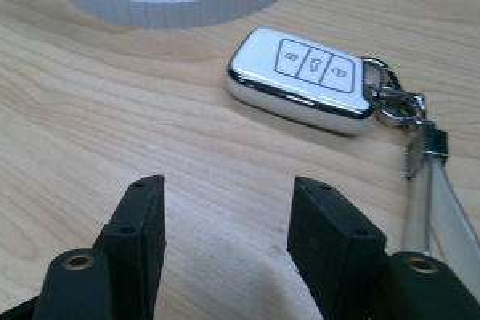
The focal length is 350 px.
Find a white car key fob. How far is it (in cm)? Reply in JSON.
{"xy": [296, 77], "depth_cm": 14.8}
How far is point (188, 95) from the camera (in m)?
0.169
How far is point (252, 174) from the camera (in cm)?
14.4
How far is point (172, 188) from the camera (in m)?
0.142
